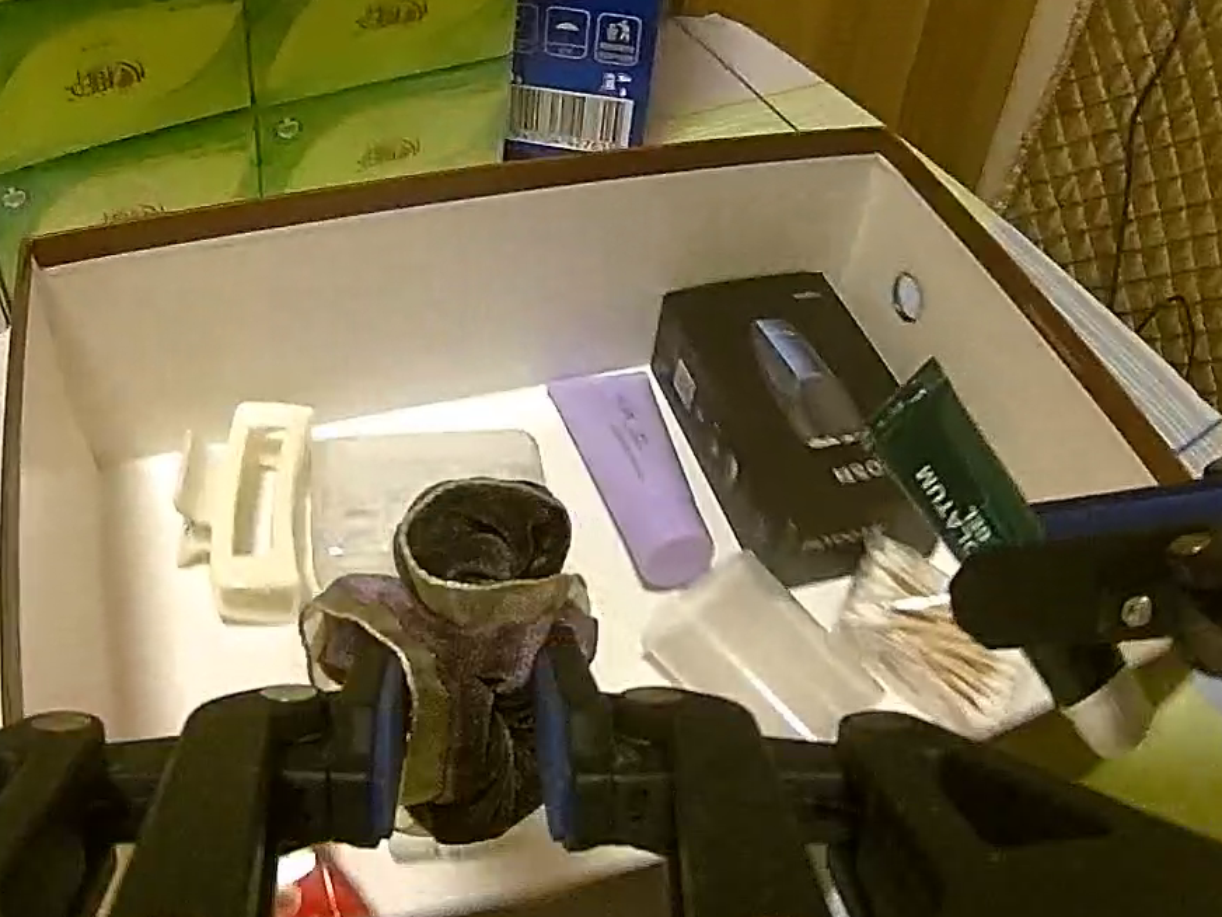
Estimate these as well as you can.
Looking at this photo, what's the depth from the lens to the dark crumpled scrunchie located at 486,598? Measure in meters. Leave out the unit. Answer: 0.124
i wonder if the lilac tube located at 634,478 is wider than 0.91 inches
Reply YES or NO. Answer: YES
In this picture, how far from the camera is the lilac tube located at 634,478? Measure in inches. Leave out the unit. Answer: 15.7
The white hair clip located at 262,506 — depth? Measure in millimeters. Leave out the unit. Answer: 383
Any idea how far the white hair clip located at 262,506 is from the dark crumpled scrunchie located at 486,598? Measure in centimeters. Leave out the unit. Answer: 27.2
